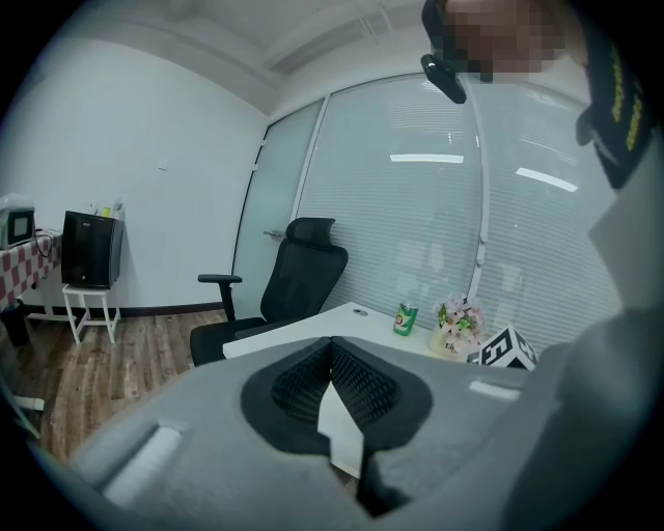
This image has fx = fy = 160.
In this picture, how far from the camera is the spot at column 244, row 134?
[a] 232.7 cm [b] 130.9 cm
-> b
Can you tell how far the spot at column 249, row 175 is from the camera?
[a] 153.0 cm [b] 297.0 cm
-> a
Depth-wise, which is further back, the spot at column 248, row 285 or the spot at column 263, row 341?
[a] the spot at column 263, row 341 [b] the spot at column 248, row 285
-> b
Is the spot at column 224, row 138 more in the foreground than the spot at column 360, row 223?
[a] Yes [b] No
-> b
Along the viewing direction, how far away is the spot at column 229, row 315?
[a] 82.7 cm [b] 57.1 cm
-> a
